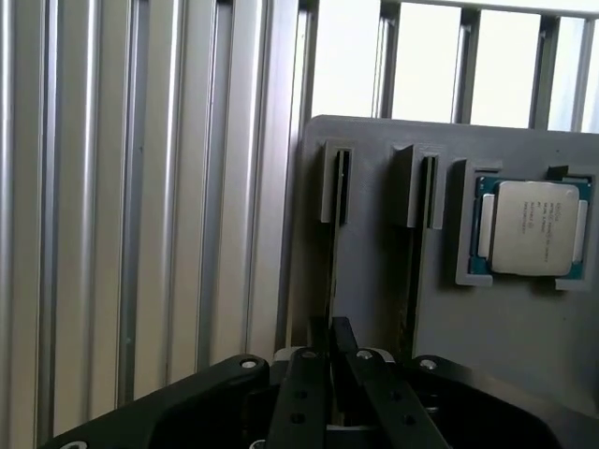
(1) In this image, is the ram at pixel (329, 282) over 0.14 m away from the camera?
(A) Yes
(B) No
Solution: A
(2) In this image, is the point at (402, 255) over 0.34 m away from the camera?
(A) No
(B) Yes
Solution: A
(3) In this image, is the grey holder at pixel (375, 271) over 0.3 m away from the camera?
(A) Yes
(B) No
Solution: B
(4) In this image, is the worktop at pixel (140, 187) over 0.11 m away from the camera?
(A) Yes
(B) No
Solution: A
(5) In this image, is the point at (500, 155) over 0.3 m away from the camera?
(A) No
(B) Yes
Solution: A
